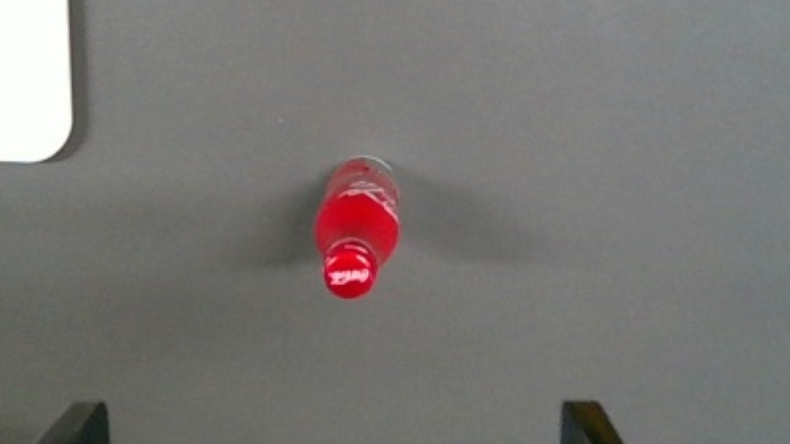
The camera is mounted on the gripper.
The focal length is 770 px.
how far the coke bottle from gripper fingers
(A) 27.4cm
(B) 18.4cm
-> A
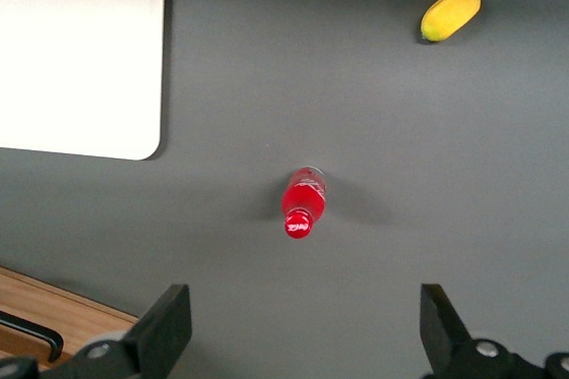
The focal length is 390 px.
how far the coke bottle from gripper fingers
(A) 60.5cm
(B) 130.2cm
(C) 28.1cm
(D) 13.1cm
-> C
